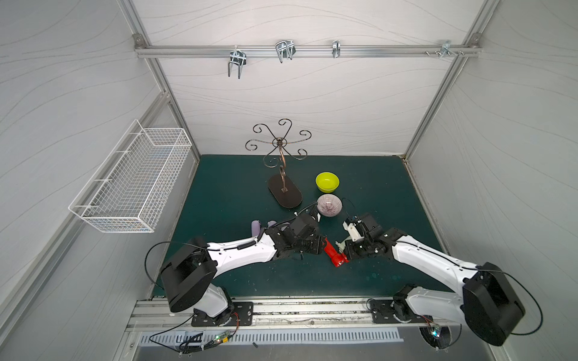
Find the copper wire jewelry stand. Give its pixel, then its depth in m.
(279, 141), 0.838 m
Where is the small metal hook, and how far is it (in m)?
(336, 51), 0.794 m
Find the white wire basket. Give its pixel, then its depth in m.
(129, 191), 0.697 m
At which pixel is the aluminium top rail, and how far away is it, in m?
(140, 51), 0.784 m
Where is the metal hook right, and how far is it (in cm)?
(445, 48), 77.9 cm
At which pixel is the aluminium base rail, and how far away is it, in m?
(380, 311), 0.750 m
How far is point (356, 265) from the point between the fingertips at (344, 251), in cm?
7.0
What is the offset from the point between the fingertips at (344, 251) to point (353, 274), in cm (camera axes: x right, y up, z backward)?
3.3, -8.6, 0.8
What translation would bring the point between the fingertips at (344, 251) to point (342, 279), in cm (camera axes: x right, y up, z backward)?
-1.4, -9.4, 3.0
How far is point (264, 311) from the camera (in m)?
0.761
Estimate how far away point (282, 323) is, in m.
0.739
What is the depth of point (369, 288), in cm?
81.0
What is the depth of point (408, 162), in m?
1.279
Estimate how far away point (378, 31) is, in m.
0.791
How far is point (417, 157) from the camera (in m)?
1.210
